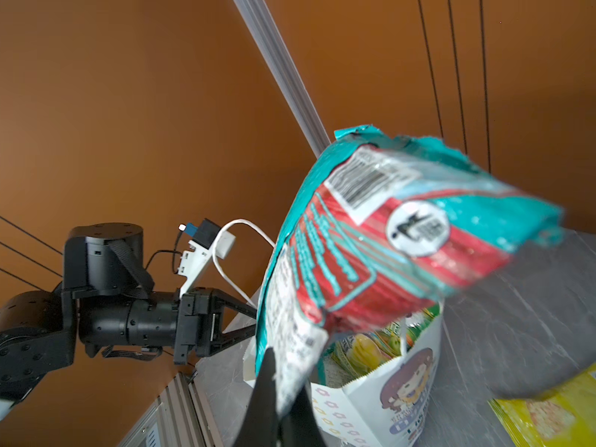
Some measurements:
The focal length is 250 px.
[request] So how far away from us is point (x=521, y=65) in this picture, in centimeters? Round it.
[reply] I'd say 35 centimeters.
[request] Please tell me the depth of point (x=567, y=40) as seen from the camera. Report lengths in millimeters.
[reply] Approximately 309 millimeters.
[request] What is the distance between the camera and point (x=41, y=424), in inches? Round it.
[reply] Close to 21 inches.
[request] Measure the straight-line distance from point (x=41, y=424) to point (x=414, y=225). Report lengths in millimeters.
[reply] Straight line: 868 millimeters.
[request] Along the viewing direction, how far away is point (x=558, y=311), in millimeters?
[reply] Approximately 416 millimeters.
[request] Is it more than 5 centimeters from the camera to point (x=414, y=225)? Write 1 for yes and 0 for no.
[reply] 1
